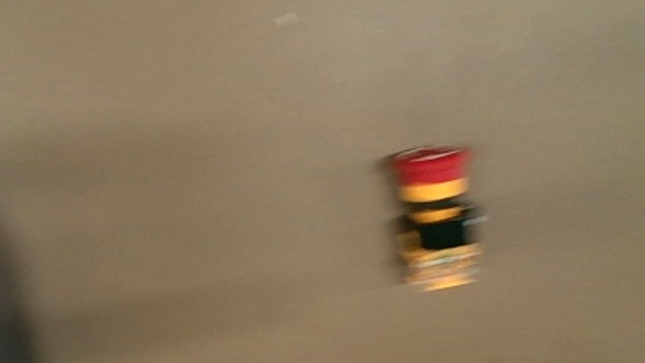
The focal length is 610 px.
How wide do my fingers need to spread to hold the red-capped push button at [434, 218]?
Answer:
Around 0.048 m.
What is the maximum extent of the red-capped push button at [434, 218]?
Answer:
Around 0.080 m.
